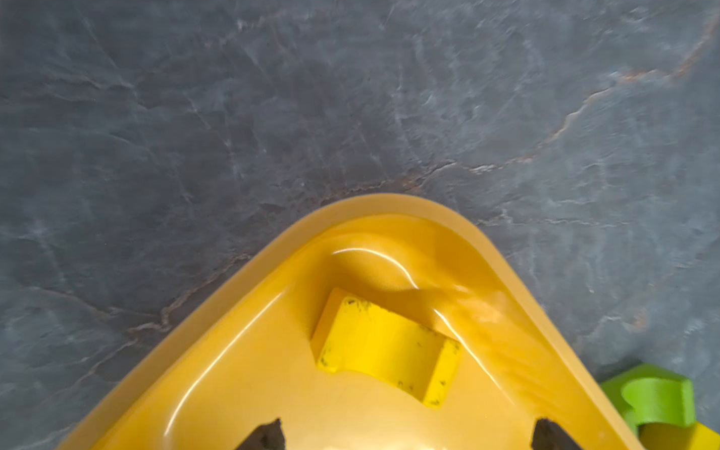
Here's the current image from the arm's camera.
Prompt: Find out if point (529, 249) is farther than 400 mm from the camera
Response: no

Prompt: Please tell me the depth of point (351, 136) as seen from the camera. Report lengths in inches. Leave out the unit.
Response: 6.6

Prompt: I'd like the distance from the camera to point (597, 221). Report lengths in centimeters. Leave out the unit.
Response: 19.7

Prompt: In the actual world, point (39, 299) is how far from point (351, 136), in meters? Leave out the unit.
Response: 0.137

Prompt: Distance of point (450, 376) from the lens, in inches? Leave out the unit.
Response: 5.5

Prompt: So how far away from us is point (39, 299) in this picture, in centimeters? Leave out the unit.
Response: 14.3

